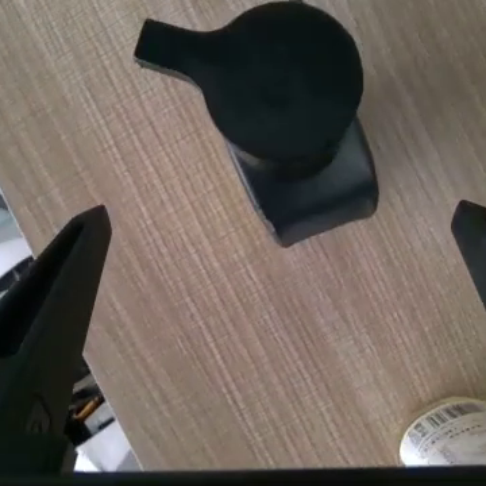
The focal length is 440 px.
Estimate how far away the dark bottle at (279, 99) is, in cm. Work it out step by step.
Physical size ≈ 3.1 cm
Edges: (227, 141), (354, 41)
Size in pixels = √((354 − 227)² + (141 − 41)²) = 162 px
Depth = focal length × physical size / size in pixels = 440 × 3.1 / 162 = 8.4 cm
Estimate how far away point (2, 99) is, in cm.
23.9
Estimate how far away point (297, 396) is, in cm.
22.6
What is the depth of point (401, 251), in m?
0.22
